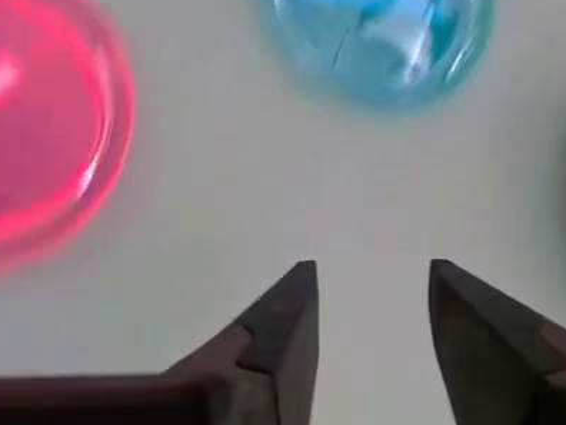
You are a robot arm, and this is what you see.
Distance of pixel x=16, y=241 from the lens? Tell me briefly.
I'd estimate 25.2 centimeters.
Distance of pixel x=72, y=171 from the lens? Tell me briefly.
I'd estimate 26.0 centimeters.
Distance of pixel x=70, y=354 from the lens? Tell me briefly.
I'd estimate 25.5 centimeters.
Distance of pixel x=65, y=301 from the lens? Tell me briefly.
I'd estimate 25.7 centimeters.
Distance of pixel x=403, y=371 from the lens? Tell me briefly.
I'd estimate 28.9 centimeters.
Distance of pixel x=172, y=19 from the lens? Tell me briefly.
I'd estimate 27.6 centimeters.
